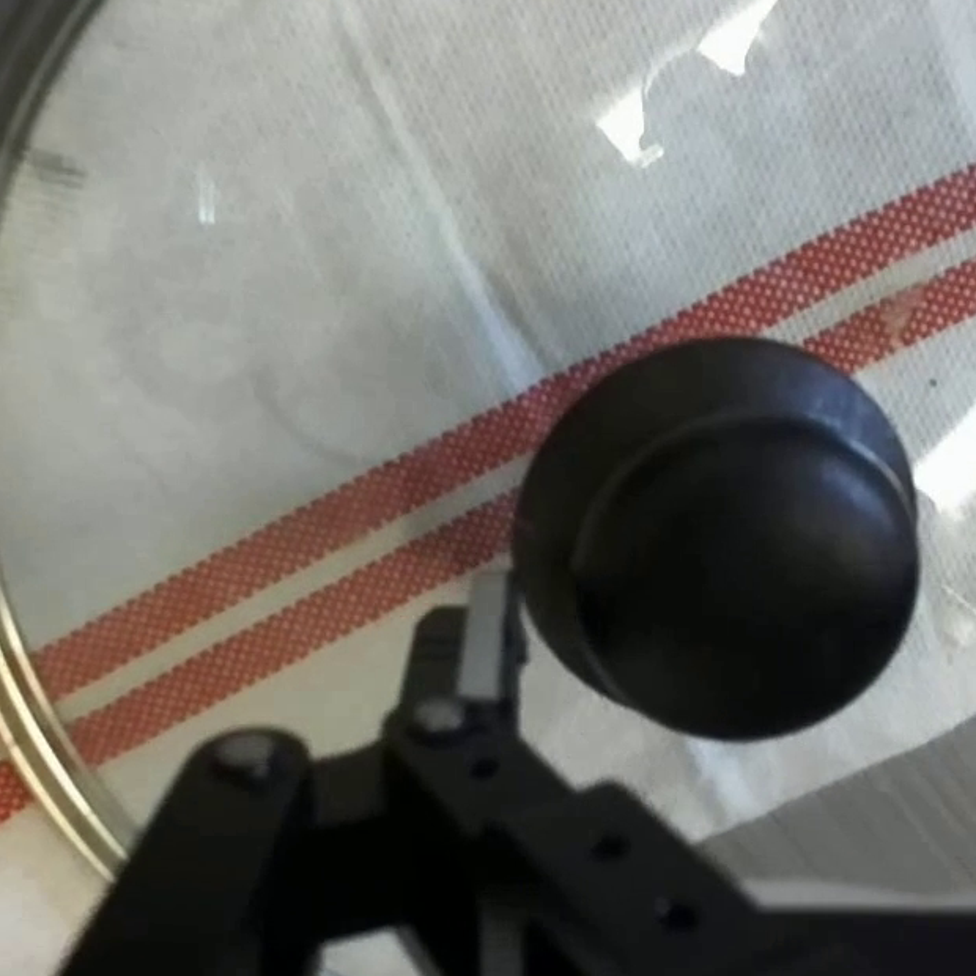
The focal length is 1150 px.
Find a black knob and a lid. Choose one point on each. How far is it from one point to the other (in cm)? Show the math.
Black knob: pixel (715, 507), depth ≈ 15.2 cm
Lid: pixel (386, 173), depth ≈ 18.7 cm
Offset in the image plane ≈ 7.2 cm
Depth offset = 18.7 - 15.2 = 3.5 cm
Distance = √(offset in the image plane² + depth offset²) = √(7.2² + 3.5²) = 8.0 cm
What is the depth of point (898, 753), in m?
0.22
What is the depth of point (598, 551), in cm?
15.7
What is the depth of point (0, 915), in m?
0.22
